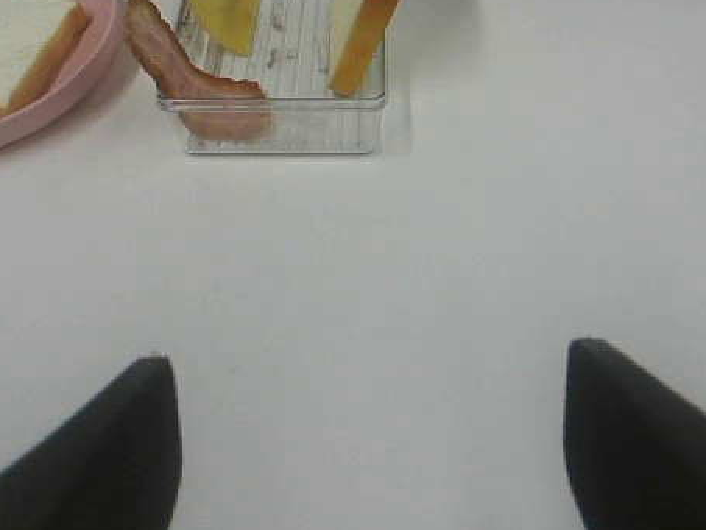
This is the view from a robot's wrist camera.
- the spot at pixel (374, 109) further than 40 inches from cam
Yes or no?
- No
- Distance, the spot at pixel (669, 217) to the spot at pixel (332, 431)? A rough figure will do. Use a full sentence.
- The direct distance between the spot at pixel (669, 217) and the spot at pixel (332, 431) works out to 9 inches.
- does the spot at pixel (499, 296) sit closer to the lens than the spot at pixel (702, 33) does
Yes or no?
- Yes
- Identify whichever of the spot at pixel (42, 513) and the spot at pixel (669, 217) lies farther from the camera. Use a full sentence.
- Between the spot at pixel (42, 513) and the spot at pixel (669, 217), the more distant from the lens is the spot at pixel (669, 217).
